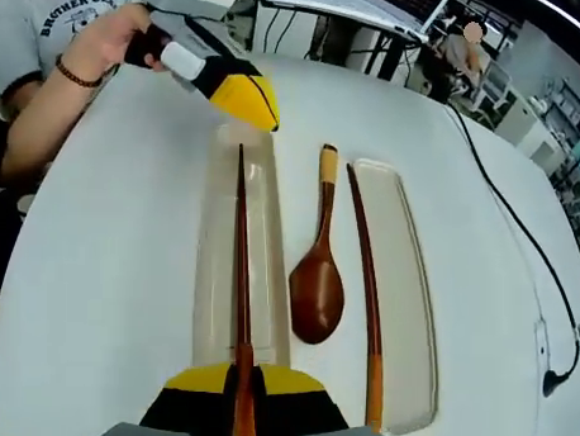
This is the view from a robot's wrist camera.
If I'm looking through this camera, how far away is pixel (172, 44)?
14.0 centimetres
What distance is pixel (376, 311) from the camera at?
17.7 centimetres
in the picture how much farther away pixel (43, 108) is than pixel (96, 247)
2.6 centimetres
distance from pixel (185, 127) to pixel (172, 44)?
10.6 centimetres
